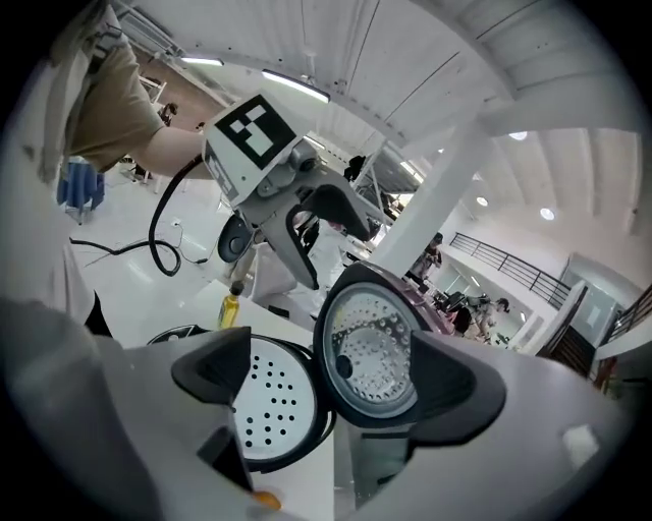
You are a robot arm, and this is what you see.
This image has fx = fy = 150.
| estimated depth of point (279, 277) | 108.6 cm |
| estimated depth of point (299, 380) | 28.0 cm |
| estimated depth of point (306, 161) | 12.6 cm |
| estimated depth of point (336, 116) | 249.0 cm |
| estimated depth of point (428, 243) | 103.1 cm |
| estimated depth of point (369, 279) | 23.3 cm |
